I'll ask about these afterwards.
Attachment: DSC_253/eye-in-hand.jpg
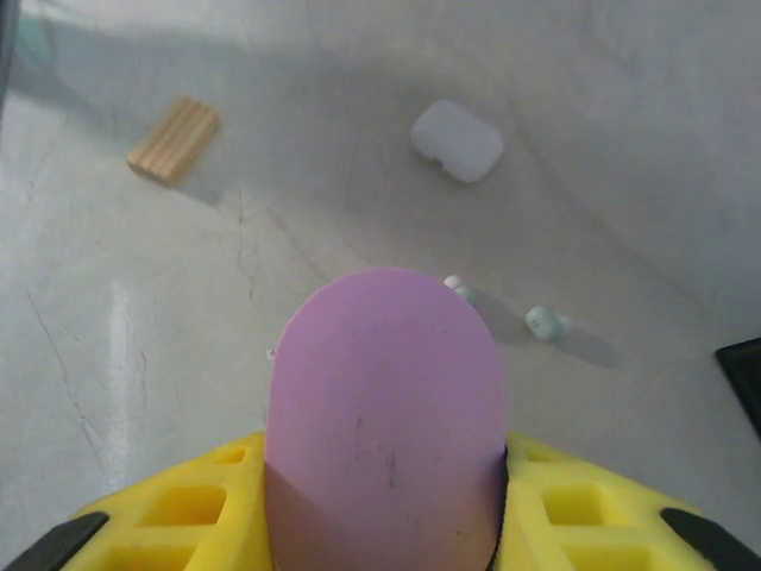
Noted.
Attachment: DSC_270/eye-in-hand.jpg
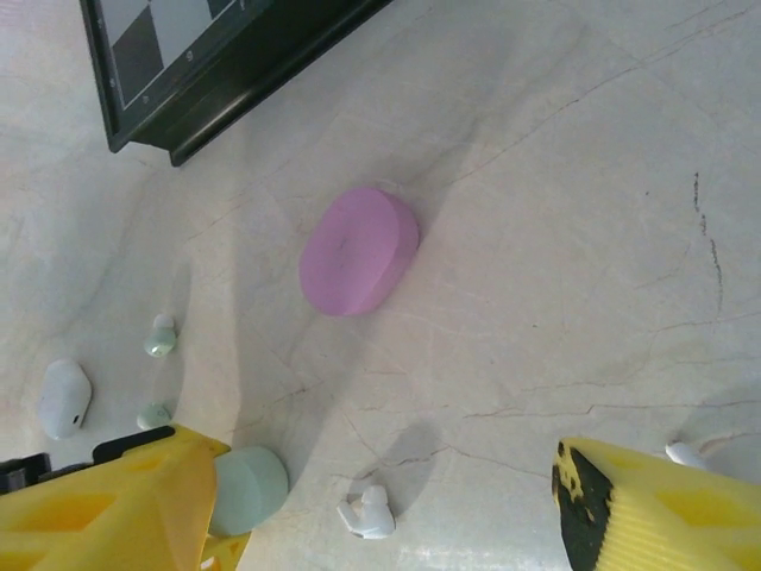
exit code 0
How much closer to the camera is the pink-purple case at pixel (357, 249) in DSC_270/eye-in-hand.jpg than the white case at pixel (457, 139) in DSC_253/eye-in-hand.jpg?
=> 0.114 m
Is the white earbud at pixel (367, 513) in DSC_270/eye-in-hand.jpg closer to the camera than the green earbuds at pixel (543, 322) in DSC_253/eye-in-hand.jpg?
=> yes
